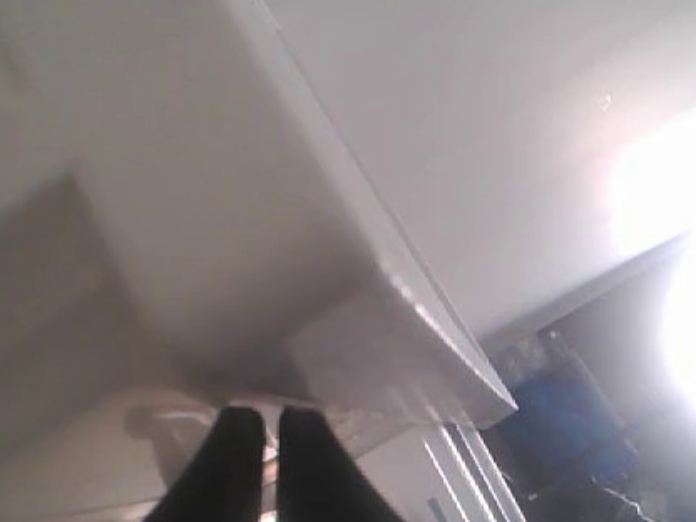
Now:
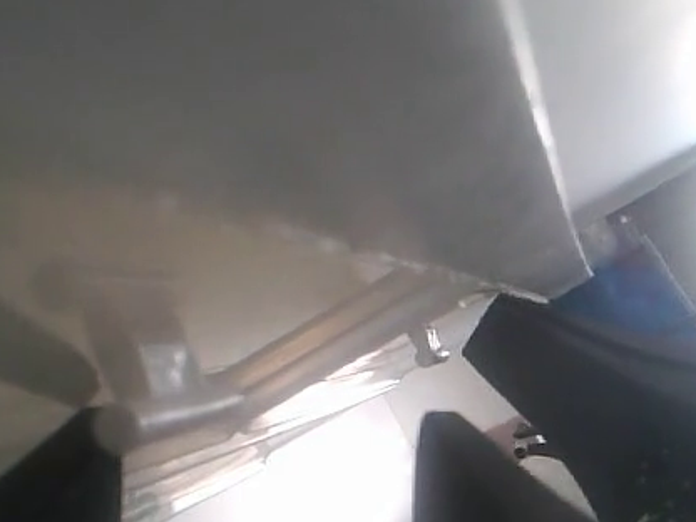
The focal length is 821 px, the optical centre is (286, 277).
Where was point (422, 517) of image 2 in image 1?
on the gripper
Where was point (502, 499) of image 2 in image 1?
on the gripper
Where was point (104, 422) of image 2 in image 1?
on the gripper
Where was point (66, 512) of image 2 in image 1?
on the gripper
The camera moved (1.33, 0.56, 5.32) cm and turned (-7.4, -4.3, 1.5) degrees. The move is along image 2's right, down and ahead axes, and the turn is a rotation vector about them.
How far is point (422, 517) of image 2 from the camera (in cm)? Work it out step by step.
Same point in image 1: it moves with the camera, so can't triangulate
Estimated depth ≈ 11.6 cm
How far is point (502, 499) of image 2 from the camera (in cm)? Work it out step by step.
Same point in image 1: it moves with the camera, so can't triangulate
Estimated depth ≈ 8.9 cm
